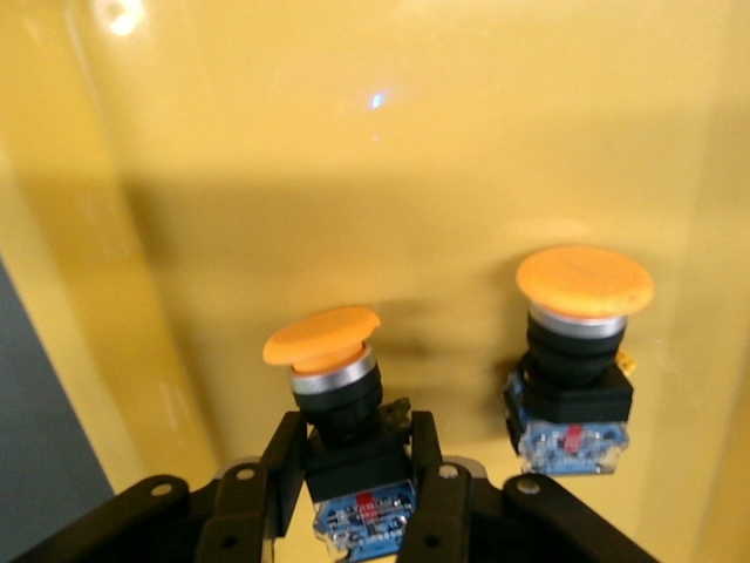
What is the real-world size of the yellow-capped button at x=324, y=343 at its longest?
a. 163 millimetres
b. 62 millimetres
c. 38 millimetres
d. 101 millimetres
c.
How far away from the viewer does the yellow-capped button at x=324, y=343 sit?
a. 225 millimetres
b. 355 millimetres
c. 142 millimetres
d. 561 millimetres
c.
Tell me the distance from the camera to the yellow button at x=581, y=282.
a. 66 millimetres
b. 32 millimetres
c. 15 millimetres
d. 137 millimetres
d.
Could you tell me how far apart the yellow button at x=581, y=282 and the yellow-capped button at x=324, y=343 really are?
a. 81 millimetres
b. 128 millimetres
a.
